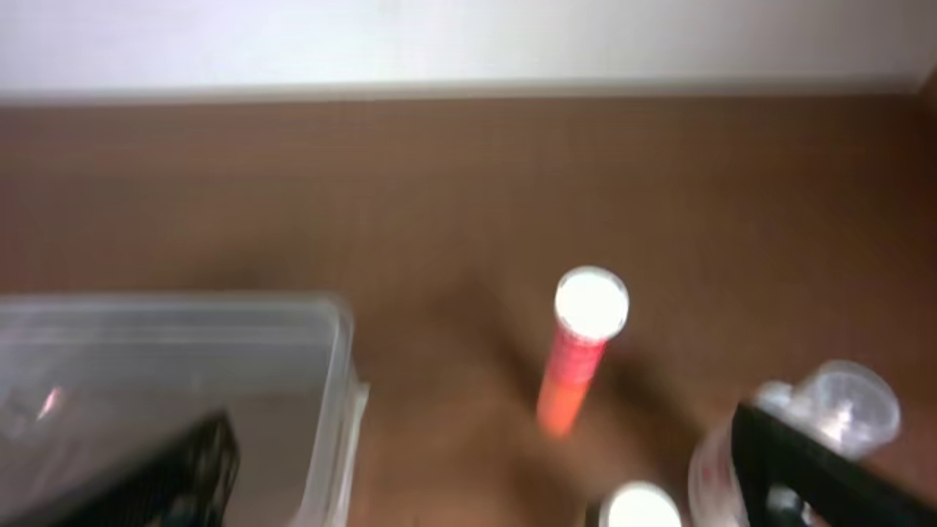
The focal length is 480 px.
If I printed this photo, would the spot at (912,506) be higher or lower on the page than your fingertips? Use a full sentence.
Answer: In the photo, the spot at (912,506) appears lower than the fingertips.
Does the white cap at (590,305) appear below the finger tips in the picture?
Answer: No.
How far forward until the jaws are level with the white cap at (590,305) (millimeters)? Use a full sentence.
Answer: In the pointing direction, the distance still to close between the jaws and the white cap at (590,305) is 124mm.
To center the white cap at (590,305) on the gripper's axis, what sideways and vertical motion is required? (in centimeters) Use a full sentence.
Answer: The sideways and vertical offset from the gripper's axis to the white cap at (590,305) is 5.9cm to the right and 4.1cm down.
